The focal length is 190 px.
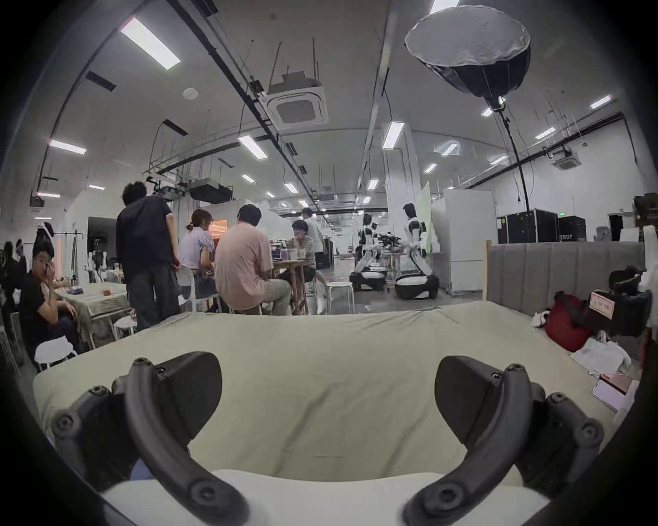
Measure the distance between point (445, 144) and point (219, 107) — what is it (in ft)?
24.14

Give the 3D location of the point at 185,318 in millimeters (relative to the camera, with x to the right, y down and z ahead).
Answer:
(-859, 328, 934)

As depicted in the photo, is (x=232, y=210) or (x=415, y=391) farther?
(x=232, y=210)

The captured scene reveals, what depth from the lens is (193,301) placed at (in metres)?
1.36

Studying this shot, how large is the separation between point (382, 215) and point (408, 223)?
4690 mm

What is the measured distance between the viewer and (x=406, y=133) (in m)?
5.24

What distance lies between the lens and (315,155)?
6690 mm

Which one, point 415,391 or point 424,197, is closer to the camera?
point 415,391

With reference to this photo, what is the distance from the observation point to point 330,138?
5.76m

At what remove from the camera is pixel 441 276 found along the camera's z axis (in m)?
3.18

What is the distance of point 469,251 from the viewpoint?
2.67 metres

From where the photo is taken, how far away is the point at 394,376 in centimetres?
45.2

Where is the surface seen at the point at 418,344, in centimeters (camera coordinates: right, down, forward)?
(31.8, 28.9, 61.3)

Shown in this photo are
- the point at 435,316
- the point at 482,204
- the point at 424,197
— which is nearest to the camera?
the point at 435,316

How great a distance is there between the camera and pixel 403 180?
5457 mm

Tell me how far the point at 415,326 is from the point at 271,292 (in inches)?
45.36

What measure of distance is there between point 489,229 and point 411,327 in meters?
3.04

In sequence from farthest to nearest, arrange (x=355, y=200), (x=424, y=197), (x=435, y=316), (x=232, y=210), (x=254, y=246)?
1. (x=355, y=200)
2. (x=232, y=210)
3. (x=424, y=197)
4. (x=254, y=246)
5. (x=435, y=316)

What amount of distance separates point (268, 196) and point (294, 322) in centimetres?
796.4

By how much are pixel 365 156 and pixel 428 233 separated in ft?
13.48

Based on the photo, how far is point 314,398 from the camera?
0.39m

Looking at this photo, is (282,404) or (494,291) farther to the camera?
(494,291)

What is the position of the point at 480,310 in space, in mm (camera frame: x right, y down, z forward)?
(800, 250, 811)
